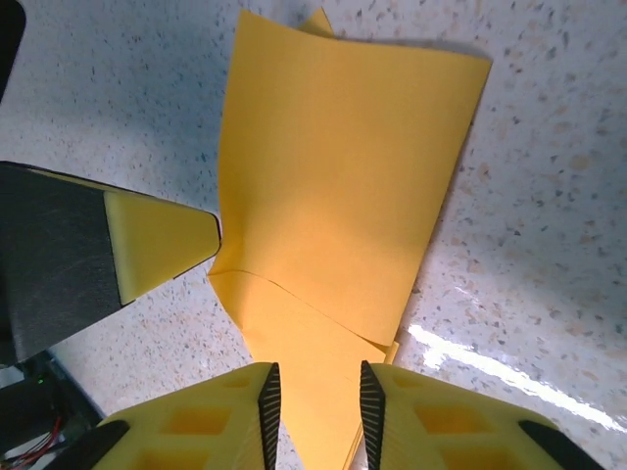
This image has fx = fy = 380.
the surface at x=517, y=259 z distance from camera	11.3cm.
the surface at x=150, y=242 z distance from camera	12.1cm.
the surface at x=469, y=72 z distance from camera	11.4cm.
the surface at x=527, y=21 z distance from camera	10.3cm.
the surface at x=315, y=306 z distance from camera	16.5cm.
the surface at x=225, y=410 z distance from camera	6.7cm.
